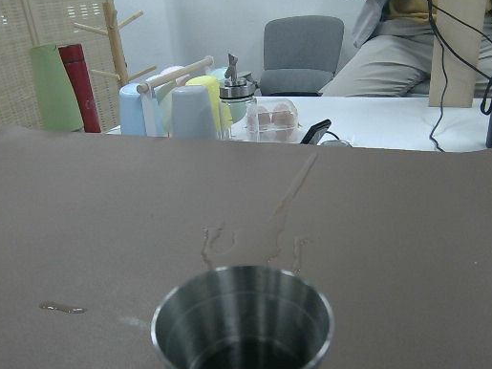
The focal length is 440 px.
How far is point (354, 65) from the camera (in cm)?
133.8
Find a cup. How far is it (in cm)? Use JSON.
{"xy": [243, 333], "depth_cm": 13.8}
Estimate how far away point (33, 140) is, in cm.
70.8
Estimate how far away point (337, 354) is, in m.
0.254
